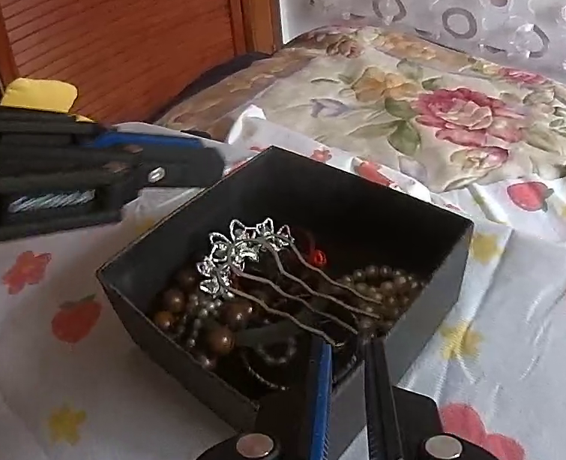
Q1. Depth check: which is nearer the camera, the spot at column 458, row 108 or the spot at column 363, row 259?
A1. the spot at column 363, row 259

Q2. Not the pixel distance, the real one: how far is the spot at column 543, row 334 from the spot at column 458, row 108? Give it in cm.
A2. 86.9 centimetres

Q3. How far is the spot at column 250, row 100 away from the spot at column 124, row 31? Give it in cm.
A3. 34.8 centimetres

